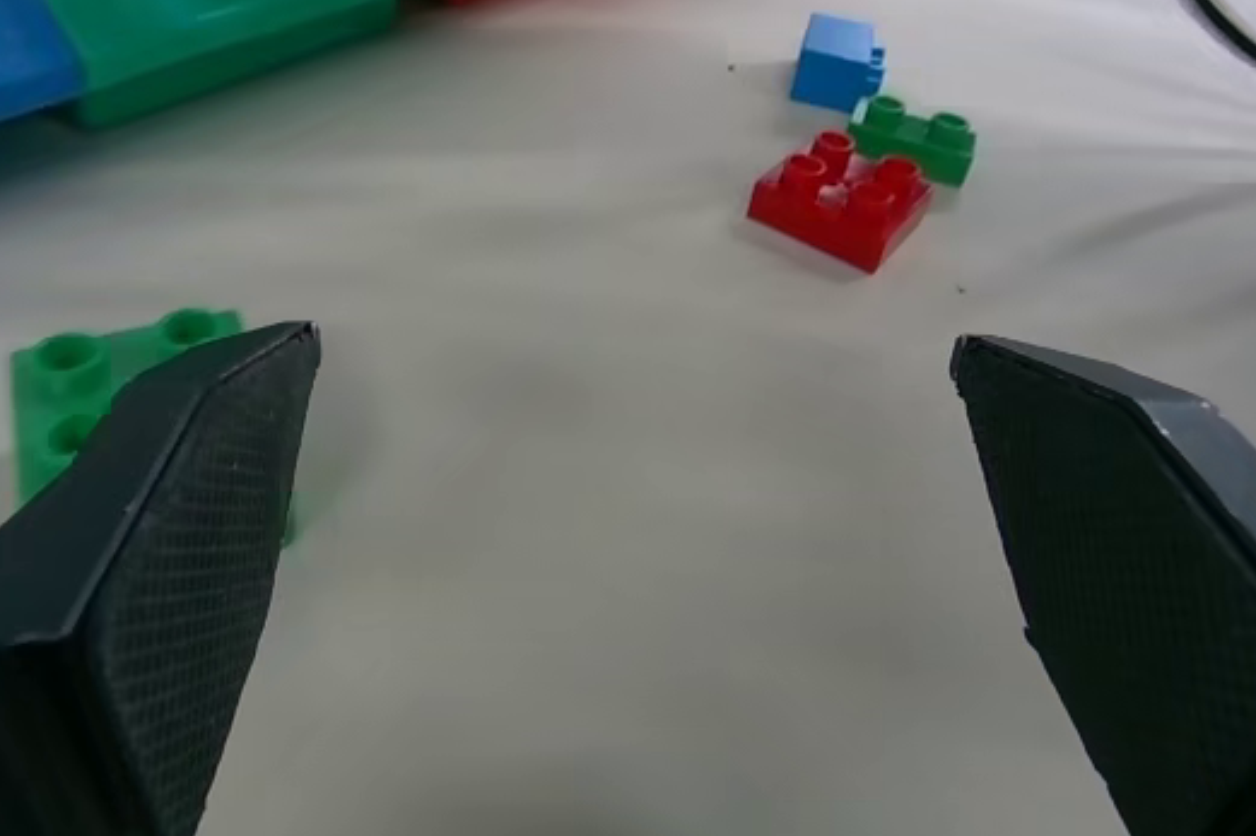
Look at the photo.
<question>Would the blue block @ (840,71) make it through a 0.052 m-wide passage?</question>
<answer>Yes.</answer>
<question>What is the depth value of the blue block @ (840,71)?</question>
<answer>Approximately 0.267 m.</answer>
